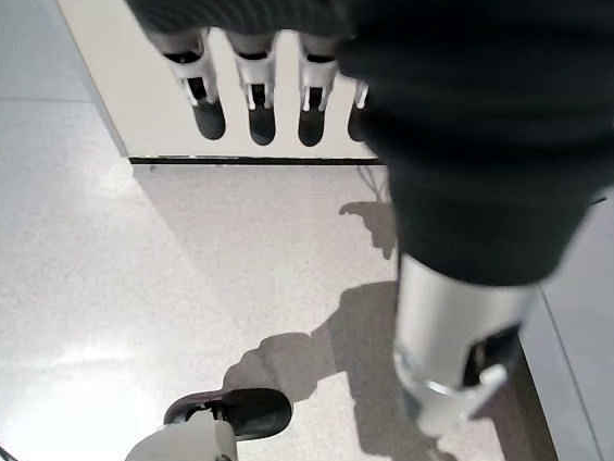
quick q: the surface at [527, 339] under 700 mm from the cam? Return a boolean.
True
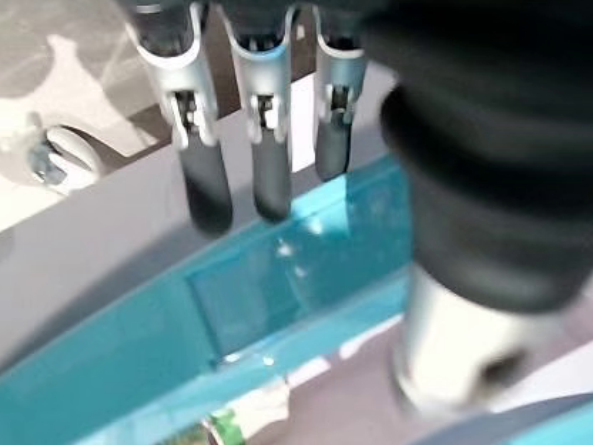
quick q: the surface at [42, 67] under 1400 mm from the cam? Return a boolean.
True
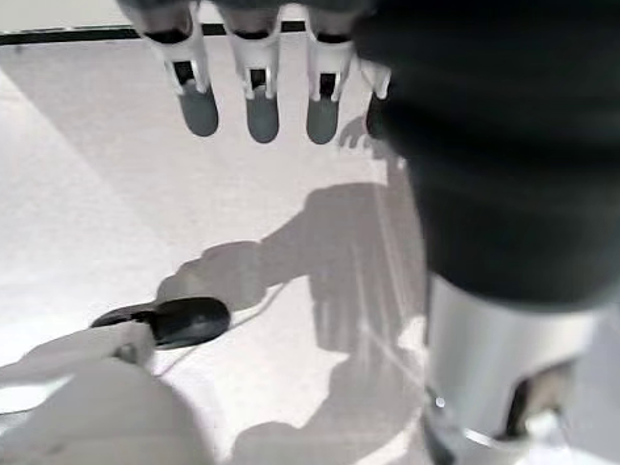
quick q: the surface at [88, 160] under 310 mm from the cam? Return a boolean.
False
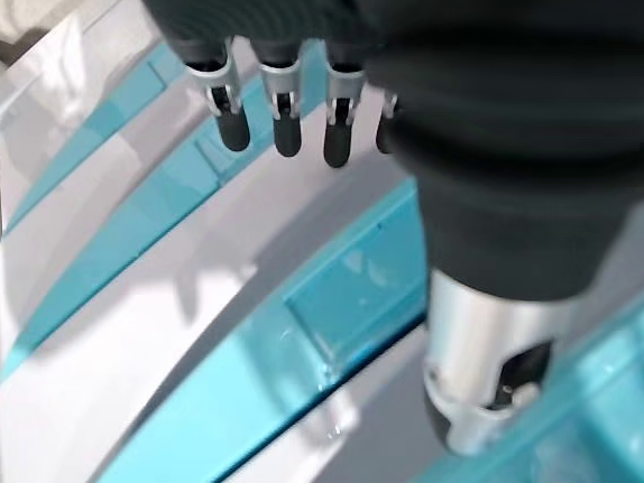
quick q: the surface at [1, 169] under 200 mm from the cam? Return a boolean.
False
